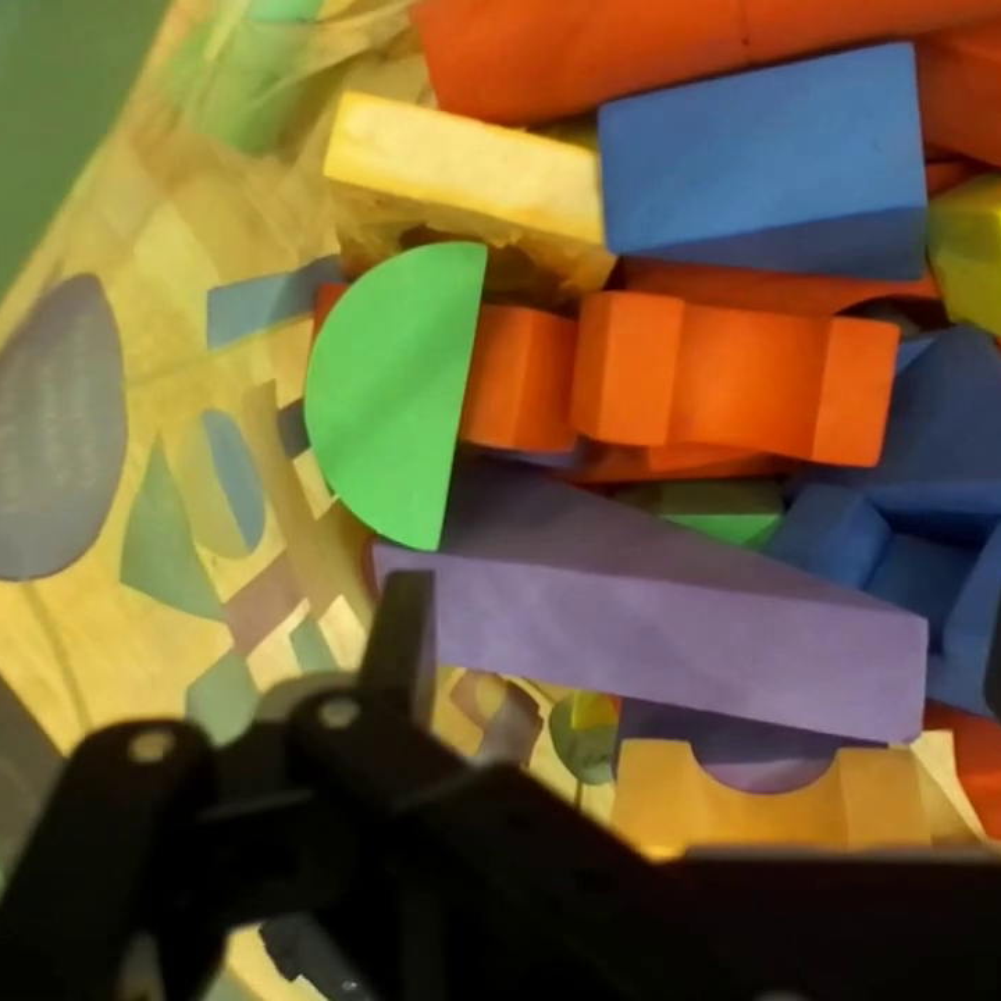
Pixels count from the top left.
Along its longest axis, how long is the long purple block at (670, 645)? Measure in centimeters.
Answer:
around 15.1 cm
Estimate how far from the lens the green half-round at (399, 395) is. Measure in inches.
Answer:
around 10.2 in
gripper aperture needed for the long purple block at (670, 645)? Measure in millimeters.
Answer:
around 50 mm
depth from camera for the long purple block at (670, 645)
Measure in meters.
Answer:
around 0.271 m
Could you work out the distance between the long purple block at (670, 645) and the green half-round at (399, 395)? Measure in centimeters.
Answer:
around 9.7 cm
